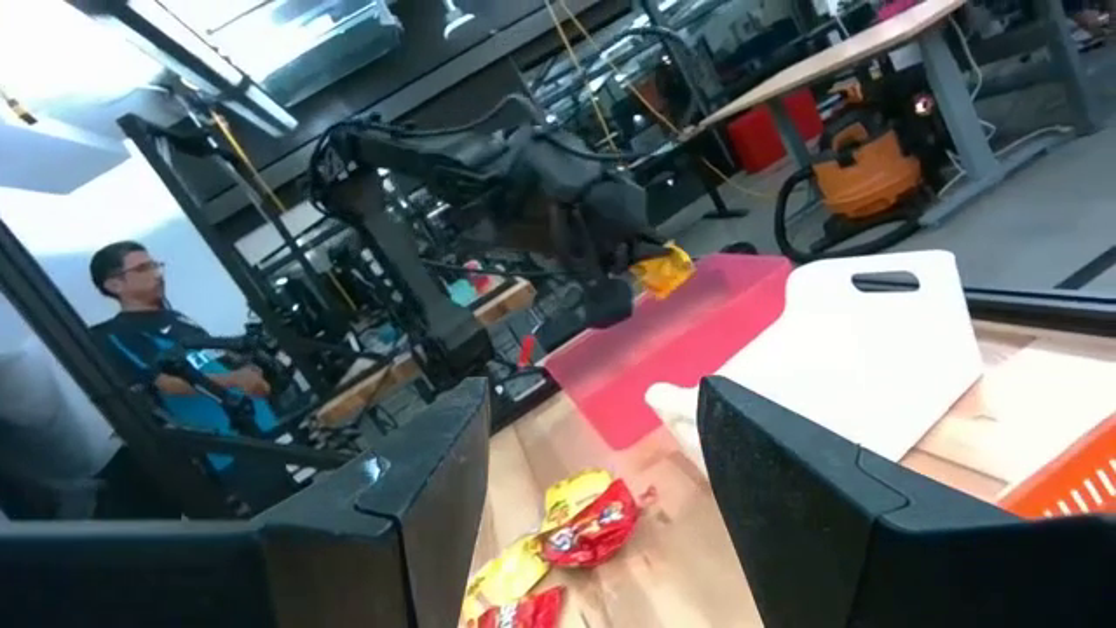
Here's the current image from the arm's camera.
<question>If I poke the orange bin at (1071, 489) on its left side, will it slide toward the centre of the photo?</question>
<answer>no</answer>
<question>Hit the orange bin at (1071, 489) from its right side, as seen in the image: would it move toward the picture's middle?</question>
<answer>yes</answer>
